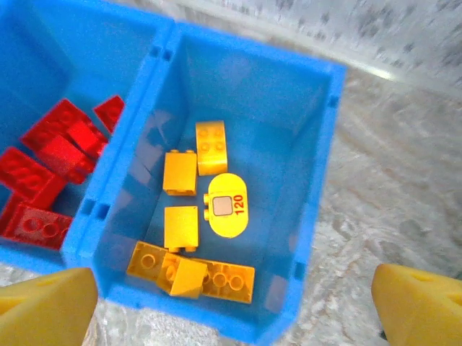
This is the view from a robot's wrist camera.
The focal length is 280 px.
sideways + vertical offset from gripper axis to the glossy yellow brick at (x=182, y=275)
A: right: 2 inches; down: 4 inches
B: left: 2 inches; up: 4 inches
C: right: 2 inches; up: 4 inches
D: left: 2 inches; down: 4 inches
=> D
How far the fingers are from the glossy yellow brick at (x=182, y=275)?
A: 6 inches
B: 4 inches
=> A
